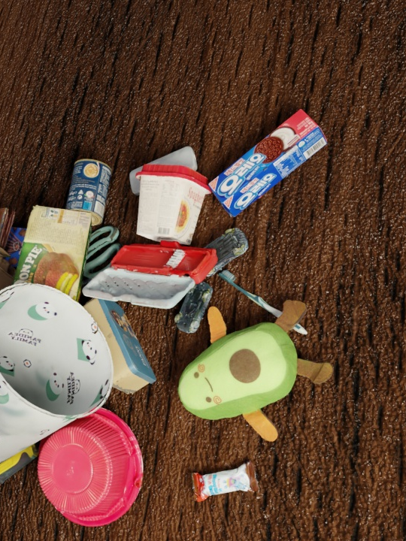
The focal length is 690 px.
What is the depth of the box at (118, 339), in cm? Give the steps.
Endpoints: (94, 298), (136, 391)
True size: about 17.4 cm
Size in pixels = sqrt((136 - 94)^2 + (391 - 298)^2) = 102 px
Distance = focal length * true size / size in pixels = 690 * 17.4 / 102 = 117.7 cm
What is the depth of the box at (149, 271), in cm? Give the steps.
Endpoints: (83, 293), (215, 251)
True size: about 23.5 cm
Size in pixels = sqrt((215 - 83)^2 + (293 - 251)^2) = 139 px
Distance = focal length * true size / size in pixels = 690 * 23.5 / 139 = 116.7 cm
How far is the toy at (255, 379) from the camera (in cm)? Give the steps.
Endpoints: (182, 373), (332, 373)
True size: about 22.9 cm
Size in pixels = 332 - 182 = 150 px
Distance = focal length * true size / size in pixels = 690 * 22.9 / 150 = 105.3 cm
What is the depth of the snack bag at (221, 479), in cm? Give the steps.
Endpoints: (193, 487), (255, 475)
True size: about 9.4 cm
Size in pixels = sqrt((255 - 193)^2 + (487 - 475)^2) = 63 px
Distance = focal length * true size / size in pixels = 690 * 9.4 / 63 = 103.0 cm
